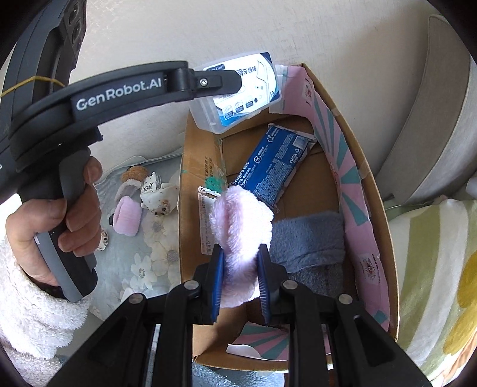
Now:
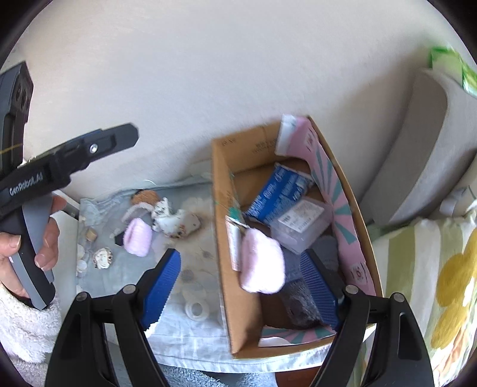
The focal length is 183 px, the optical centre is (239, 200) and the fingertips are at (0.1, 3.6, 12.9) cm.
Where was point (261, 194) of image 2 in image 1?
[250, 159]
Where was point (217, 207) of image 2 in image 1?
[185, 176]
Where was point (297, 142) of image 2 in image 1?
[294, 96]
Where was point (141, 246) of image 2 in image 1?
[129, 224]
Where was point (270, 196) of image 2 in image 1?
[260, 161]
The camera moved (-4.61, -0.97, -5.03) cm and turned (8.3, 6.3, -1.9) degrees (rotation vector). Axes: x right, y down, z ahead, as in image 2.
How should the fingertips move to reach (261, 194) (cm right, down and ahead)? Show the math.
In image 1: (250, 159)
Lens distortion: small
Without the rotation = (250, 159) rotated by (-8.3, -6.3, 1.9) degrees = (231, 186)
Parallax in x = 231 - 261 = -30 px
Pixels from centre = 231 - 239 = -8 px
Depth = (focal length * move right - pixels from centre * move ahead) / parallax = (183 * (-4.61) - (-8) * (-5.03)) / (-30) = (-843.63 - 40.24) / (-30) = -883.87 / (-30) = 29.5 cm
Right of the camera = (x - centre x) * depth / focal length = (261 - 239) * 29.5 / 183 = 3.5 cm
Down from the camera = (y - centre y) * depth / focal length = (194 - 200) * 29.5 / 183 = -1.0 cm
From the fingertips = (right, down, depth) - fingertips = (3.5, -1.0, 29.5) - (0.1, 3.6, 12.9) = (3.4, -4.6, 16.6) cm
Between the fingers? no
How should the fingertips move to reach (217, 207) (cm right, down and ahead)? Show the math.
In image 1: (185, 176)
Lens distortion: small
Without the rotation = (185, 176) rotated by (-8.3, -6.3, 1.9) degrees = (163, 200)
Parallax in x = 163 - 217 = -54 px
Pixels from centre = 163 - 239 = -76 px
Depth = (focal length * move right - pixels from centre * move ahead) / parallax = (183 * (-4.61) - (-76) * (-5.03)) / (-54) = (-843.63 - 382.28) / (-54) = -1225.91 / (-54) = 22.7 cm
Right of the camera = (x - centre x) * depth / focal length = (217 - 239) * 22.7 / 183 = -2.7 cm
Down from the camera = (y - centre y) * depth / focal length = (207 - 200) * 22.7 / 183 = 0.9 cm
From the fingertips = (right, down, depth) - fingertips = (-2.7, 0.9, 22.7) - (0.1, 3.6, 12.9) = (-2.8, -2.7, 9.8) cm
Between the fingers? no
